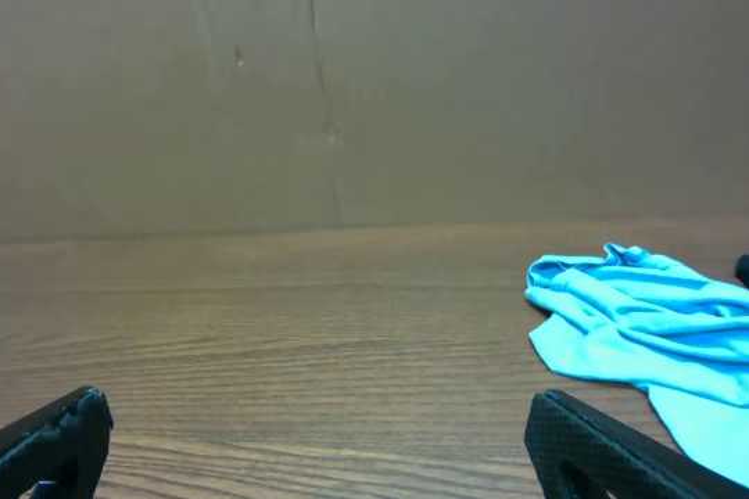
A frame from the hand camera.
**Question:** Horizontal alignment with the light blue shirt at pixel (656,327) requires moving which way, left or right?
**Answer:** right

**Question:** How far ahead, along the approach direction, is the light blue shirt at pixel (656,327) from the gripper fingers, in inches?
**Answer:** 8.7in

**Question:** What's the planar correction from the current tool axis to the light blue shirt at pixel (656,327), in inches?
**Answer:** right by 10.3in and down by 5.1in

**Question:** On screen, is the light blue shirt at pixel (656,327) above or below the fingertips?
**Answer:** above

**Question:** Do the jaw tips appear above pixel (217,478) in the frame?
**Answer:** yes

